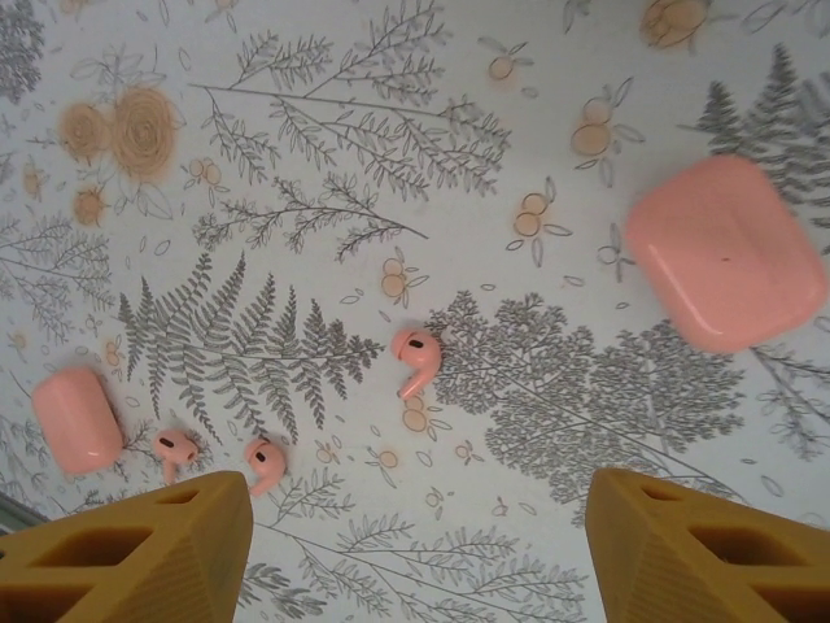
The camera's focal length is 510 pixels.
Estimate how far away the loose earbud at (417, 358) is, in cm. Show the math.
True size: about 2.6 cm
Edges: (412, 327), (423, 387)
Size in pixels = sqrt((423 - 412)^2 + (387 - 327)^2) = 61 px
Distance = focal length * true size / size in pixels = 510 * 2.6 / 61 = 21.7 cm
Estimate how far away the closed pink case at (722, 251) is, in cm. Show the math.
True size: about 5.8 cm
Edges: (675, 175), (774, 335)
Size in pixels = sqrt((774 - 675)^2 + (335 - 175)^2) = 188 px
Distance = focal length * true size / size in pixels = 510 * 5.8 / 188 = 15.7 cm
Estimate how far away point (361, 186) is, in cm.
21.7
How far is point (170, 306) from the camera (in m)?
0.27
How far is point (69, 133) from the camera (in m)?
0.27
